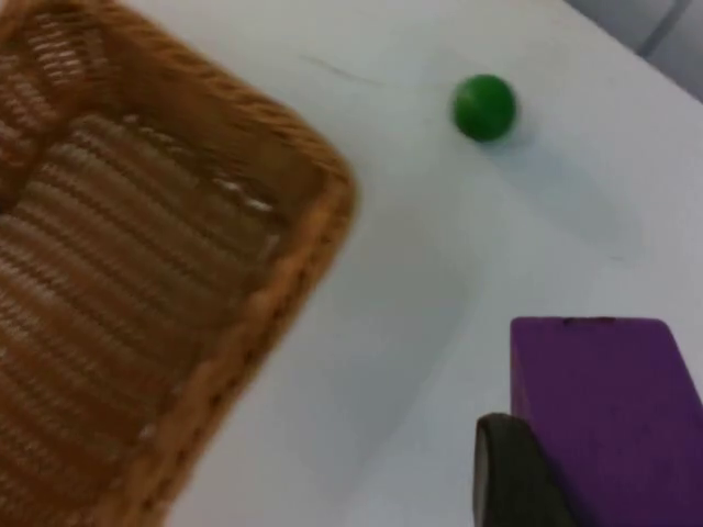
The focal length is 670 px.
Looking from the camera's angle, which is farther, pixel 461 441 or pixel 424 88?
pixel 424 88

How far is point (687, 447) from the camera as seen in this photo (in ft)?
0.35

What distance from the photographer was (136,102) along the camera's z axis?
0.43m

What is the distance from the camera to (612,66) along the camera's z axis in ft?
1.60

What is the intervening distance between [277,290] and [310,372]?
0.339 feet

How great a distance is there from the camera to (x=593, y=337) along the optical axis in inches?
4.85

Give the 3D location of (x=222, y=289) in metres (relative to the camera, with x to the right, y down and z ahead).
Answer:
(-0.081, 0.004, 0.425)

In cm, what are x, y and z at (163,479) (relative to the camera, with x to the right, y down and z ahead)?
(-8.5, 8.9, 30.6)

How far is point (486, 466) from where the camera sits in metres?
0.10

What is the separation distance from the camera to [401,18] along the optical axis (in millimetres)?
487

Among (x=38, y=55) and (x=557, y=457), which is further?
(x=38, y=55)

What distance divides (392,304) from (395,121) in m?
0.13

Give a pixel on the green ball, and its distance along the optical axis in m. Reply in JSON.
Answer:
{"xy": [483, 107], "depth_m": 0.443}

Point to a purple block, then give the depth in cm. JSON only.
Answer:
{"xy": [604, 417], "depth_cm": 10.9}

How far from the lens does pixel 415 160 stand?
0.46 m

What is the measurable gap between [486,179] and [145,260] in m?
0.23

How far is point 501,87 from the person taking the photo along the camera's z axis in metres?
0.44

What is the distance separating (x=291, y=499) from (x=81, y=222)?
217 millimetres

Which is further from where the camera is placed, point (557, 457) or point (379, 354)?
point (379, 354)
